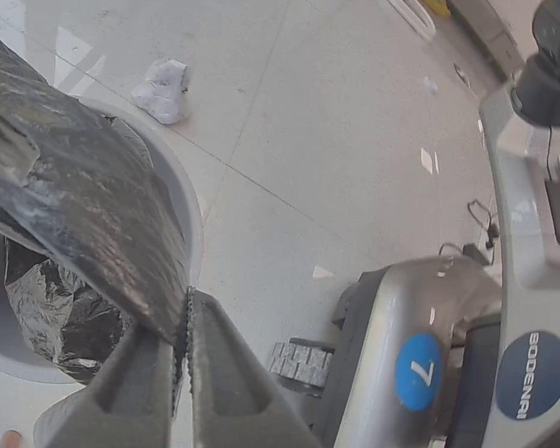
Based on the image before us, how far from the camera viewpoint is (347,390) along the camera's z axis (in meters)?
0.41

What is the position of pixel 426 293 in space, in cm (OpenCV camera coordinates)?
(22.3, 11.1, 49.0)

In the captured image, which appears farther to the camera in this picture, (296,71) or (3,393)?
(296,71)

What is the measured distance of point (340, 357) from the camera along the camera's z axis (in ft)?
1.49

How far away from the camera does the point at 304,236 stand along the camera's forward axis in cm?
69.1

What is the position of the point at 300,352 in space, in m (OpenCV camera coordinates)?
(0.038, 0.198, 0.502)

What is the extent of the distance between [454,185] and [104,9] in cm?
141.2

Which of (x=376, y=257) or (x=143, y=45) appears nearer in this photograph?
(x=143, y=45)

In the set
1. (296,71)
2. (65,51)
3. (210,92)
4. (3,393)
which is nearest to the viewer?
(3,393)

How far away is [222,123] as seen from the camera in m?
0.62

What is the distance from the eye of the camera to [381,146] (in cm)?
98.3

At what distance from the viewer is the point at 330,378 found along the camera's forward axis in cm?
44.9

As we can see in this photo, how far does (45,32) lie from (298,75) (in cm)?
64.6

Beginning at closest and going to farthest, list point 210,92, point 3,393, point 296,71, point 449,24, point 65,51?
point 3,393 → point 65,51 → point 210,92 → point 296,71 → point 449,24

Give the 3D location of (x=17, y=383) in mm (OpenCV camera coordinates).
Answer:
(-325, 248, 320)

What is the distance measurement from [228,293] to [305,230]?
226 mm

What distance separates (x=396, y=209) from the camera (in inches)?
37.46

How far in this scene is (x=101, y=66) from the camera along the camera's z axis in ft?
1.52

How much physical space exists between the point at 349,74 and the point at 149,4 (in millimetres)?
681

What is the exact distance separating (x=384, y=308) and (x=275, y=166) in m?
0.36

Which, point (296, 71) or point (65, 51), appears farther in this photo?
point (296, 71)

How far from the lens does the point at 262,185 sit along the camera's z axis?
0.65 meters

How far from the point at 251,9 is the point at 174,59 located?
351mm
